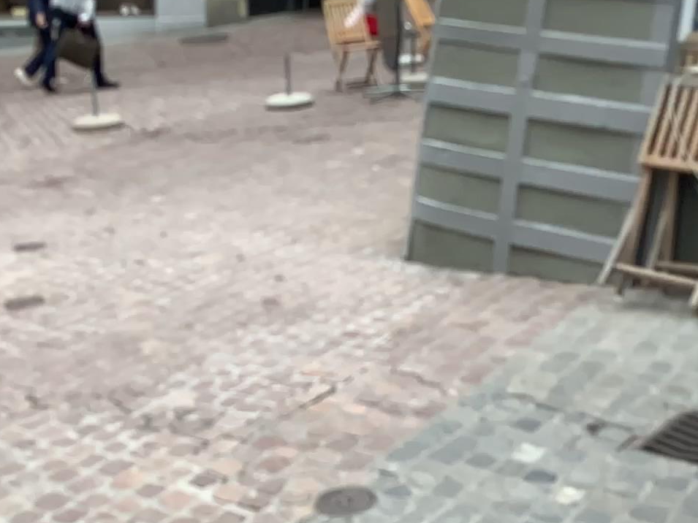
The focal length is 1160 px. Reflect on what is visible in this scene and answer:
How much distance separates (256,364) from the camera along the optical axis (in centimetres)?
429

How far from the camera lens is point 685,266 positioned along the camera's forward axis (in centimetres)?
457

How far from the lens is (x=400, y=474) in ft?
10.9

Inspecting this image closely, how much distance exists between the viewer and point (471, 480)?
3.26 meters

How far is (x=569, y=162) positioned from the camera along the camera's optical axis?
4.92m

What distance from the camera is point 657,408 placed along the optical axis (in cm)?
366

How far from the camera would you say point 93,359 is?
4.49m

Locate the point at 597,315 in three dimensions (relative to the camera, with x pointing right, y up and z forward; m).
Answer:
(0.96, -0.21, 4.51)

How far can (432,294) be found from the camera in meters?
4.95

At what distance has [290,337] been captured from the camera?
14.9 feet
